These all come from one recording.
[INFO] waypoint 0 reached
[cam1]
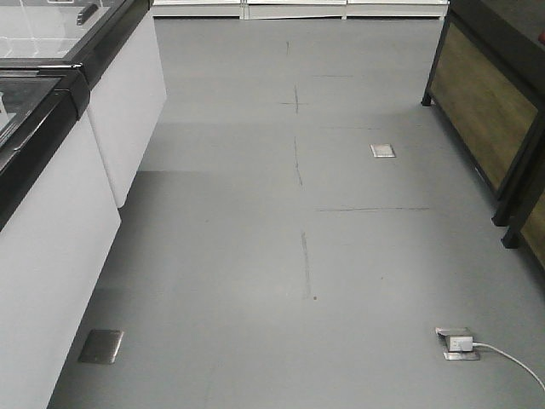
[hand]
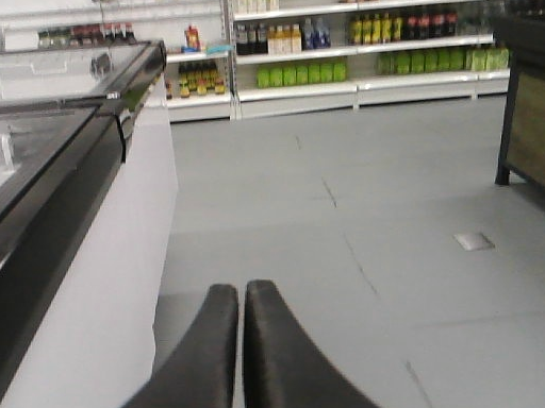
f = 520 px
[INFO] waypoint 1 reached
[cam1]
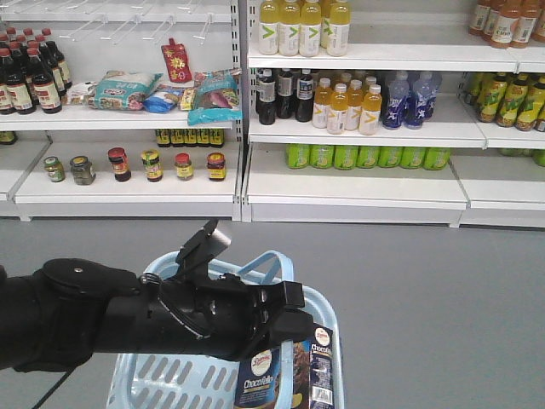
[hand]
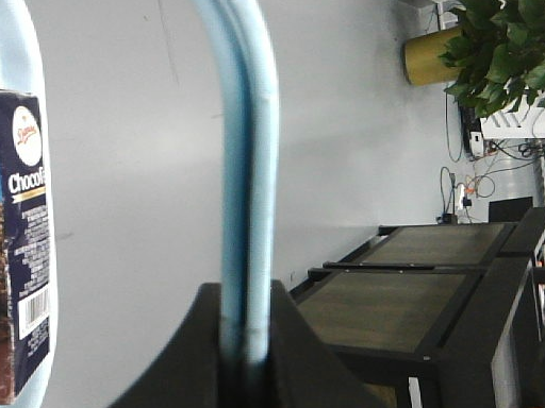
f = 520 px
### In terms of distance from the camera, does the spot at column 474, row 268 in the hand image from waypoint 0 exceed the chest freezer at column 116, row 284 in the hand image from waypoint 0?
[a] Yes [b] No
[a] Yes

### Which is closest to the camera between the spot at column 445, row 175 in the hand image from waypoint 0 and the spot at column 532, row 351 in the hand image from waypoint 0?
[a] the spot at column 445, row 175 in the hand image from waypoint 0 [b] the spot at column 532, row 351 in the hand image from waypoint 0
[b] the spot at column 532, row 351 in the hand image from waypoint 0

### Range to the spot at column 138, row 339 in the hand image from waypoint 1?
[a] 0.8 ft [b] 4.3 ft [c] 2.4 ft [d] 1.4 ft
[b] 4.3 ft

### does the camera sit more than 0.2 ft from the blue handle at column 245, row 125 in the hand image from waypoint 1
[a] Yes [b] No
[a] Yes

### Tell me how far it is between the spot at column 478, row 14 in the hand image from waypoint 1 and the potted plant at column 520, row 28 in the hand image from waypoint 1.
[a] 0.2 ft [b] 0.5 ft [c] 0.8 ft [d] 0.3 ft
[c] 0.8 ft

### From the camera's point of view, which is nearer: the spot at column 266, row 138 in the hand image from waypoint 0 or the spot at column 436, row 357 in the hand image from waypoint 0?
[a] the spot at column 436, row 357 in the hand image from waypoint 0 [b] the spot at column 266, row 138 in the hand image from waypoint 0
[a] the spot at column 436, row 357 in the hand image from waypoint 0

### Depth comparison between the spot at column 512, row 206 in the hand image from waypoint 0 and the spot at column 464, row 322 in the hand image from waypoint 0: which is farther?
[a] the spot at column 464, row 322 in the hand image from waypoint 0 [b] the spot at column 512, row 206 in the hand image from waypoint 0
[b] the spot at column 512, row 206 in the hand image from waypoint 0

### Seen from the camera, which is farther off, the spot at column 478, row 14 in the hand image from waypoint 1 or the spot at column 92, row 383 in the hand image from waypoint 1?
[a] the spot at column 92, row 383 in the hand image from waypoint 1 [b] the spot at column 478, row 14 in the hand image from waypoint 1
[b] the spot at column 478, row 14 in the hand image from waypoint 1

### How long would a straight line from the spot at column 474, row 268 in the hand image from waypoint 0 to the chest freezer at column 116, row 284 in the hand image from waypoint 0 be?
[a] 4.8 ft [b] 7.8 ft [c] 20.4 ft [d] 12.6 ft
[a] 4.8 ft

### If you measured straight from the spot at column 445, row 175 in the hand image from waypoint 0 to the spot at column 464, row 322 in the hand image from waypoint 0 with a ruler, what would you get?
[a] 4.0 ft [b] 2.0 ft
[a] 4.0 ft

